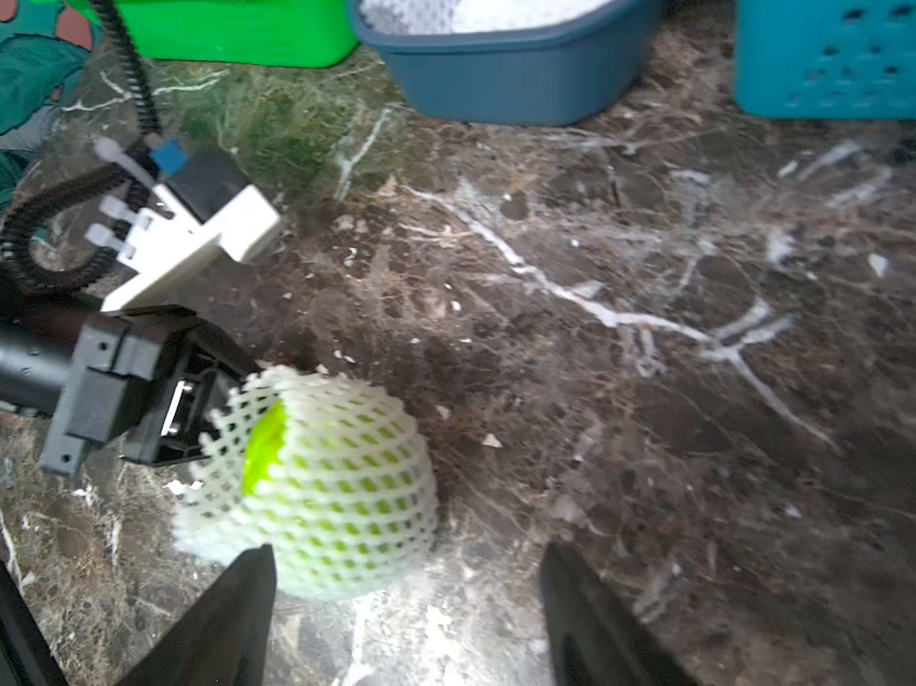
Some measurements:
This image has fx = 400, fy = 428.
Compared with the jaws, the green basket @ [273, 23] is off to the left.
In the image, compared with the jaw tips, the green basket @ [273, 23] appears higher.
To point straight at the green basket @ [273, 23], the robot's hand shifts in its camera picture up.
